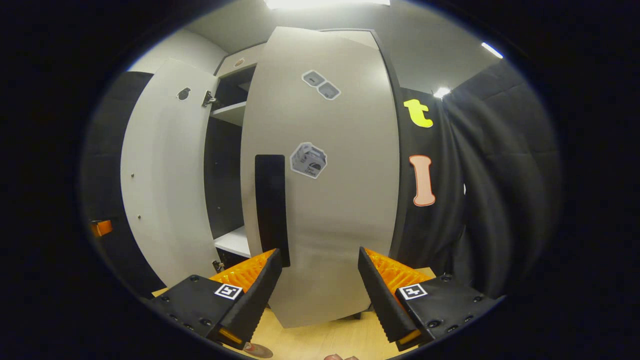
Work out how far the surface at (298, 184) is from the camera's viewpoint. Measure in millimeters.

295

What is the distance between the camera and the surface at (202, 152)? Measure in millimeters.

375

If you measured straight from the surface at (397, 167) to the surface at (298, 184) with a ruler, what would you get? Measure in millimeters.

186

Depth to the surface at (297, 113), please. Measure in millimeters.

282

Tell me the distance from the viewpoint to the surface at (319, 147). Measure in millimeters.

283

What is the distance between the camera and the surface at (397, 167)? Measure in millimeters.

261

